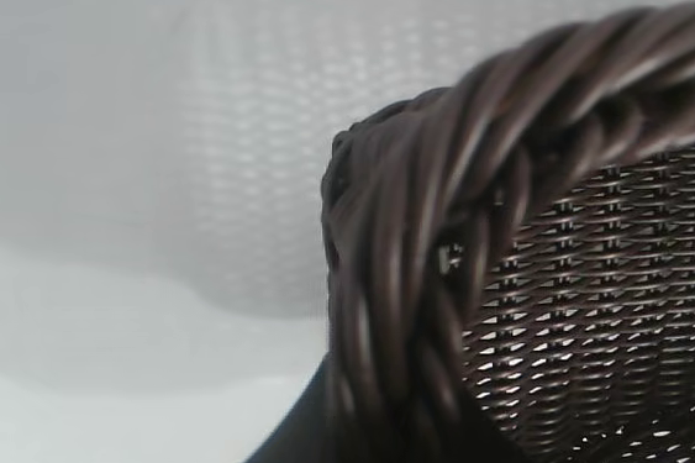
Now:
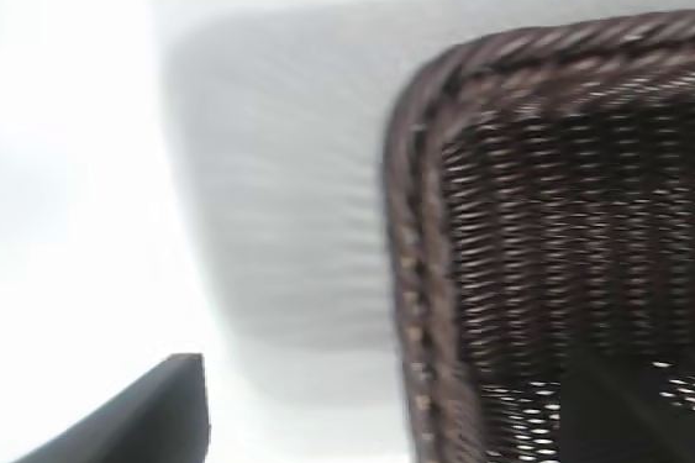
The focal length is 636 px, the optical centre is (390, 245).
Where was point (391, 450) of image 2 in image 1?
out of view
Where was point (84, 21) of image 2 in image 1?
out of view
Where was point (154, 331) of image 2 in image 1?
out of view
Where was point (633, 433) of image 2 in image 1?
on the gripper
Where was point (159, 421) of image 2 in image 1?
on the gripper
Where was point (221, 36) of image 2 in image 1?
out of view
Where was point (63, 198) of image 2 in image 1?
out of view
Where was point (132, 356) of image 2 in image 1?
out of view
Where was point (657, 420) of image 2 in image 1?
on the gripper
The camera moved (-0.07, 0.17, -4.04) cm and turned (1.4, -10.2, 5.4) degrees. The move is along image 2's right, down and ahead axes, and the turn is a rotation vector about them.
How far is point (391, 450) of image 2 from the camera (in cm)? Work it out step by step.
Match in image 1: out of view, so can't triangulate
Estimated depth ≈ 32.4 cm
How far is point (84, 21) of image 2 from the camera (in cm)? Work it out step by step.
Match in image 1: out of view, so can't triangulate
Estimated depth ≈ 26.7 cm
